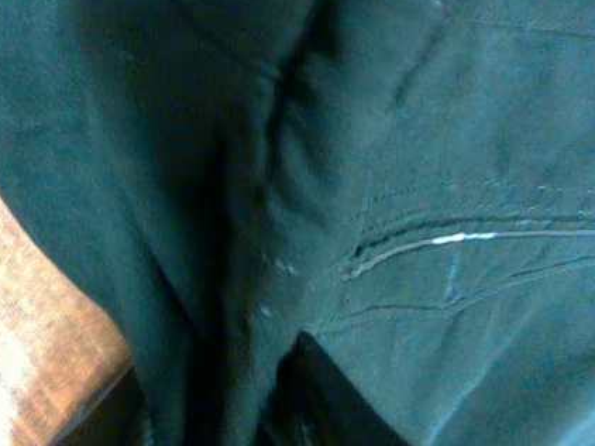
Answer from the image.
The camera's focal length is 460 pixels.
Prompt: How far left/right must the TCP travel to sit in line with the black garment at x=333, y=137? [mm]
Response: right by 30

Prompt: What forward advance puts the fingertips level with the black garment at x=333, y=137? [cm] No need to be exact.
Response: 6

